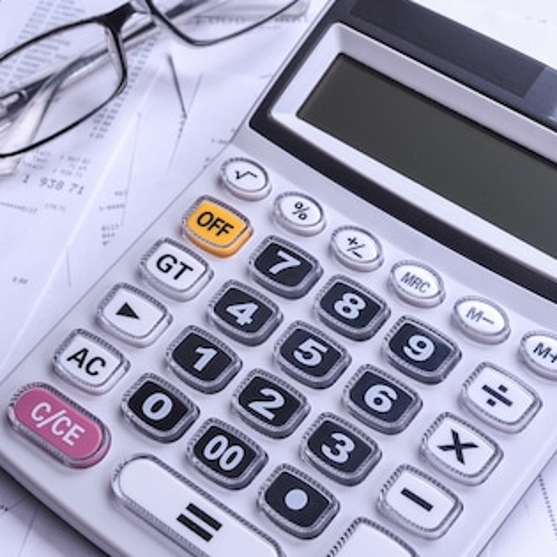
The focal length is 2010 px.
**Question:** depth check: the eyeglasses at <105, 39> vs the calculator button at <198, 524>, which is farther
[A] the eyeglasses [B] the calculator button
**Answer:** [A]

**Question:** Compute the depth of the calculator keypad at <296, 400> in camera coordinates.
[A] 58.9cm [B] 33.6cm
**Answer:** [A]

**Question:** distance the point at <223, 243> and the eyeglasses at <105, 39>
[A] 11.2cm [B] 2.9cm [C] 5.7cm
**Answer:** [A]

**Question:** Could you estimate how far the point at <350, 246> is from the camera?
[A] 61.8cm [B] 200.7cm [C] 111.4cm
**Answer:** [A]

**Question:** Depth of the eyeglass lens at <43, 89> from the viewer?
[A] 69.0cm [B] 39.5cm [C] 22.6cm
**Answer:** [A]

